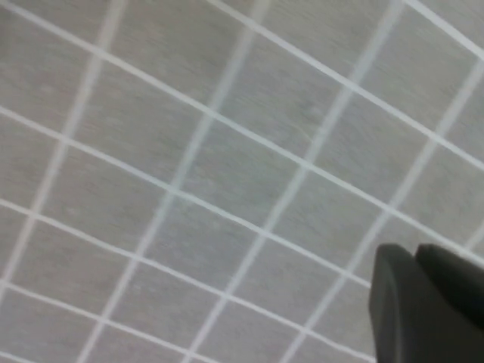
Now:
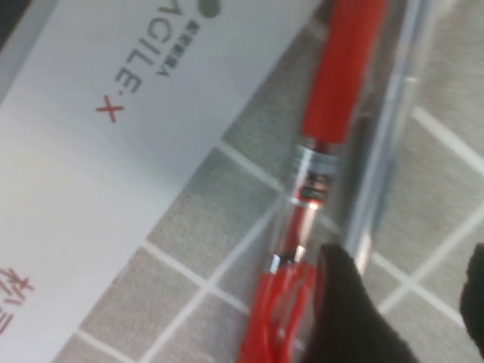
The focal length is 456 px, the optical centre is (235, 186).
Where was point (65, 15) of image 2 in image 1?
out of view
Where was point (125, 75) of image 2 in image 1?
out of view
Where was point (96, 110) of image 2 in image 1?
out of view
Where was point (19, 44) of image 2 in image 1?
out of view
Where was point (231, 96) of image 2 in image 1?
out of view
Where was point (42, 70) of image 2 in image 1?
out of view
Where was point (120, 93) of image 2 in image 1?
out of view
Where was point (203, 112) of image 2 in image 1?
out of view
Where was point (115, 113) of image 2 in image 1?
out of view
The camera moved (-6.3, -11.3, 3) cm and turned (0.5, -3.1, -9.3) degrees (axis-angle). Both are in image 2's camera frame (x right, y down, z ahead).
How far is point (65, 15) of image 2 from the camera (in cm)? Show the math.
In image 1: out of view, so can't triangulate
Depth ≈ 11.6 cm
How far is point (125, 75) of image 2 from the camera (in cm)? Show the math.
In image 1: out of view, so can't triangulate
Depth ≈ 12.1 cm
